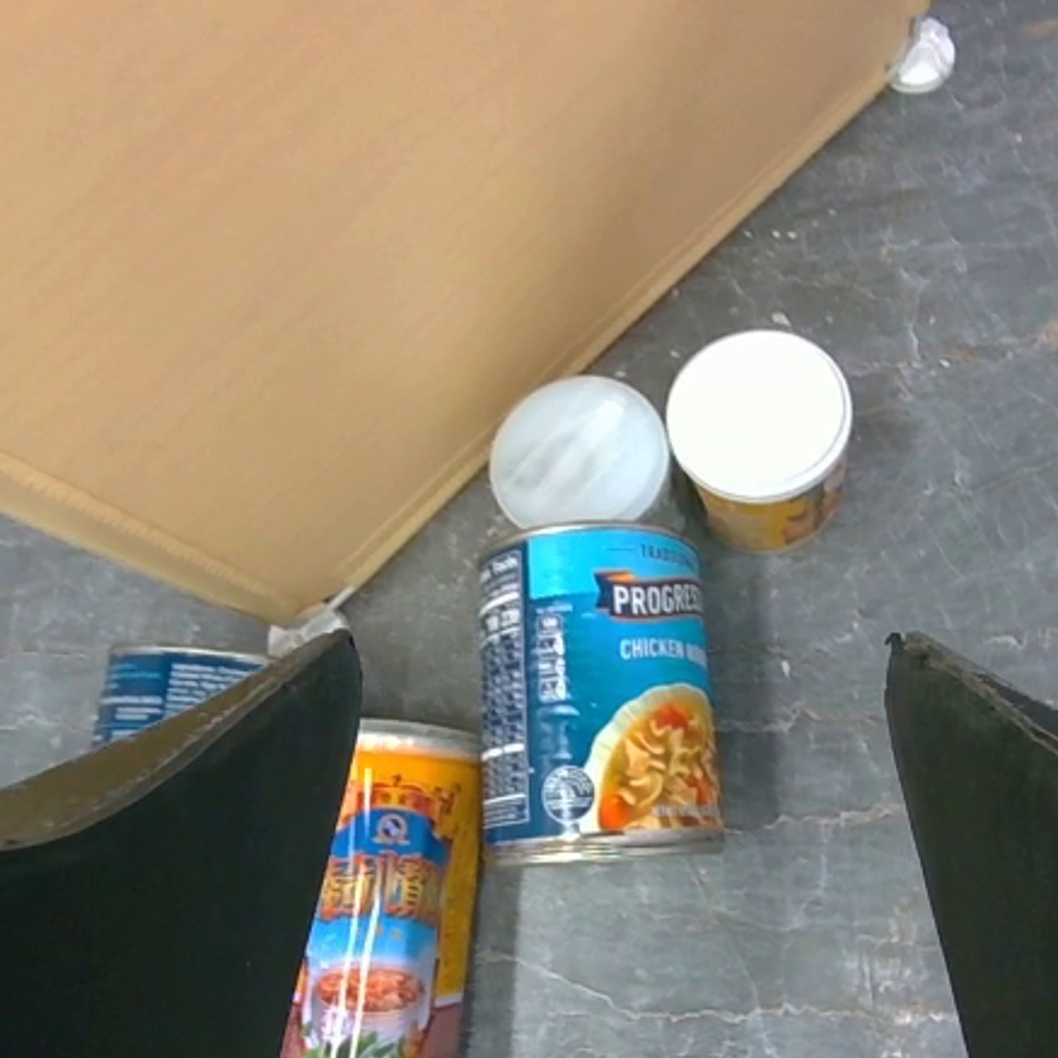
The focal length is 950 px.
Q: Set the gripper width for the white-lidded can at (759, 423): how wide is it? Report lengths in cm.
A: 6.3 centimeters.
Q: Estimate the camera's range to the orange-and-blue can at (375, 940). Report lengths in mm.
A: 313 millimeters.
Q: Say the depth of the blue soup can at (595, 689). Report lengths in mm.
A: 307 millimeters.
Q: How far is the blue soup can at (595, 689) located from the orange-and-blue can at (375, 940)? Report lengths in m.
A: 0.113 meters.
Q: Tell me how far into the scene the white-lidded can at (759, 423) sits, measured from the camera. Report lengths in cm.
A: 33.7 centimeters.
